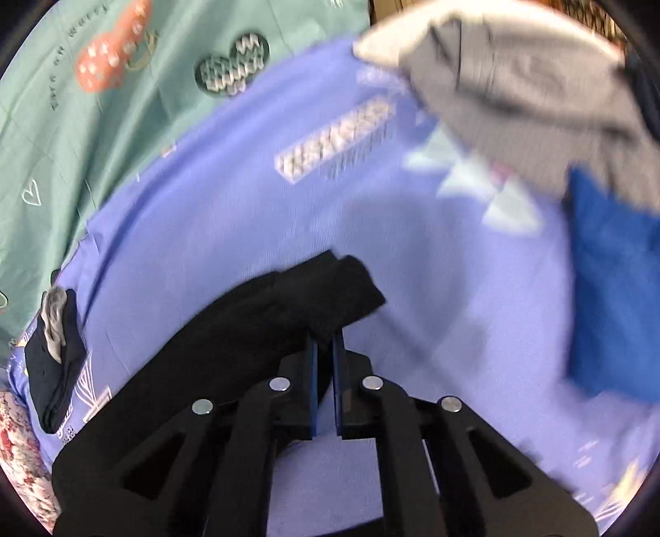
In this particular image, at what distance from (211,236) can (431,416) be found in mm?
241

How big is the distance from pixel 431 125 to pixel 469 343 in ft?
0.808

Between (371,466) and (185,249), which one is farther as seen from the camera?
(185,249)

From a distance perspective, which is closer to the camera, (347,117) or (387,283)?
(387,283)

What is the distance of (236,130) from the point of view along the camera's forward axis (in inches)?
11.36

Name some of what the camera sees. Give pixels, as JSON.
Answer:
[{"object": "black pant legs", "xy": [314, 298]}, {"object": "grey garment", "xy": [528, 83]}, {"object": "blue garment", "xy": [615, 281]}]

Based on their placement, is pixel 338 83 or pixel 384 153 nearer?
pixel 384 153

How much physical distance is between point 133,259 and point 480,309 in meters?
0.358

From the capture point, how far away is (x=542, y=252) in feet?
0.547

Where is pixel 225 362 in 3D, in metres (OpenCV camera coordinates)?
(-0.076, 0.068, 0.171)

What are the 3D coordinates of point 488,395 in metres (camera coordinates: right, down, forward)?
(0.112, 0.086, 0.134)

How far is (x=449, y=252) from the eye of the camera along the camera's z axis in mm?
190

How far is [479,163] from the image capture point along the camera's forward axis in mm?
221

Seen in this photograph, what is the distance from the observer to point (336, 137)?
10.56 inches

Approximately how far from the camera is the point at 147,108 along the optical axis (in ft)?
0.944

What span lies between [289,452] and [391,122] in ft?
1.157

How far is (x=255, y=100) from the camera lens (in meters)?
0.304

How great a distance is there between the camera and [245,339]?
0.563 feet
